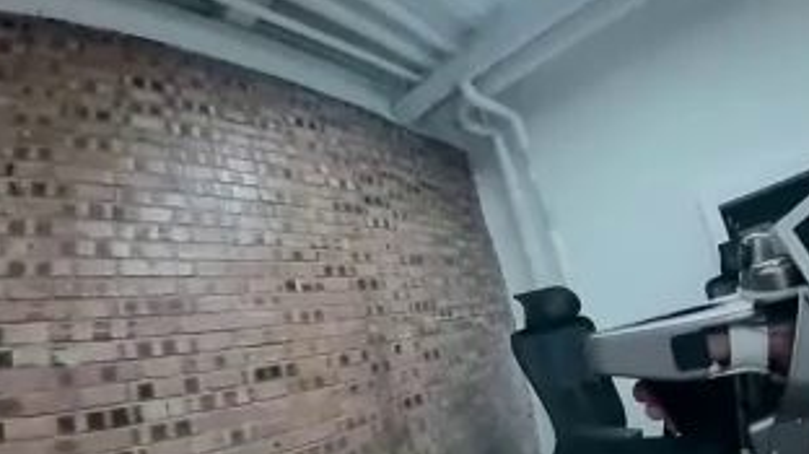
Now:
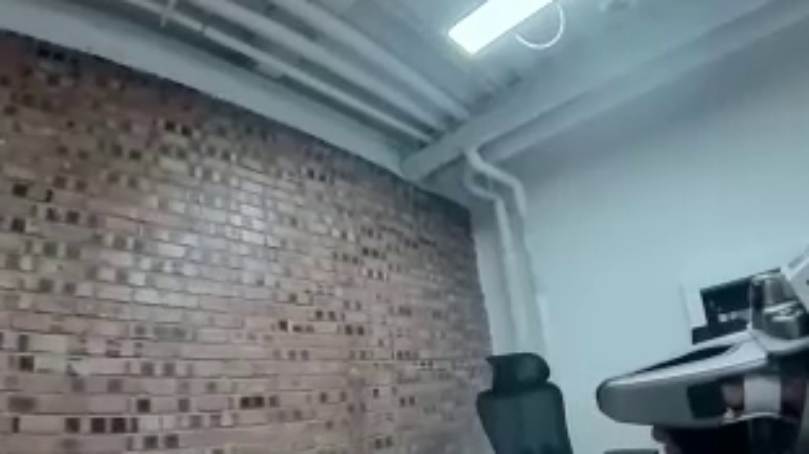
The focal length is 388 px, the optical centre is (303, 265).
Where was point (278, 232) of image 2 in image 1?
[272, 185]
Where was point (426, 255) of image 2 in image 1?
[429, 200]
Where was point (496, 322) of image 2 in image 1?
[509, 265]
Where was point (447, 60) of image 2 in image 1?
out of view
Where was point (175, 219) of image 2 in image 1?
[155, 180]
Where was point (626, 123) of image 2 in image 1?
[619, 42]
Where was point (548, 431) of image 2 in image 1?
[587, 367]
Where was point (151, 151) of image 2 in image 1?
[121, 111]
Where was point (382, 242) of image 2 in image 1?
[383, 189]
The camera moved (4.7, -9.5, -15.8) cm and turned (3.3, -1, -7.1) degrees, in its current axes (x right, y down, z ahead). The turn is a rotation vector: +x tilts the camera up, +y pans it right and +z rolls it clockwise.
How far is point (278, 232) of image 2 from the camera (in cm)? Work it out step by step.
In image 1: (272, 185)
Lens distortion: small
With the camera's turn undone = (272, 185) rotated by (-3.3, 1, 7.1) degrees = (288, 205)
Disparity in y = 205 − 232 = -27 px
Pixels from centre = 205 − 265 = -60 px
Depth = (focal length × move down − pixels from centre × move ahead) / disparity = (388 × (-9.5) − (-60) × (-15.8)) / (-27) = (-3686 − 948) / (-27) = -4634 / (-27) = 171.6 cm
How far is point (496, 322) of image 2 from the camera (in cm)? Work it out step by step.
In image 1: (509, 265)
Lens distortion: too large to triangulate
Depth by eye ≈ 264.4 cm
